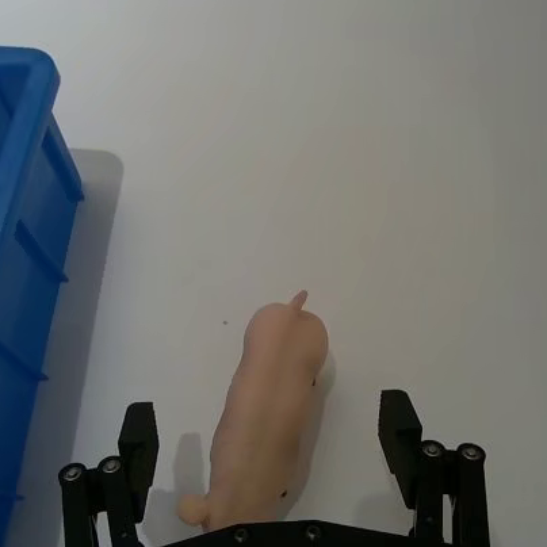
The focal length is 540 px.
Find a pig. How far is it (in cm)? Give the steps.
Pixel: (286, 344)
Endpoints: (226, 399), (304, 430)
Size in pixels = √((304 - 226)² + (430 - 399)²) = 84 px
Real size ≈ 2.8 cm
Distance from the camera = focal length × real size / size in pixels = 540 × 2.8 / 84 = 18.0 cm
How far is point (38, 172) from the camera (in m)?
0.215
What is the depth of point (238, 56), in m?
0.314
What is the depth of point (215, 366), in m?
0.226
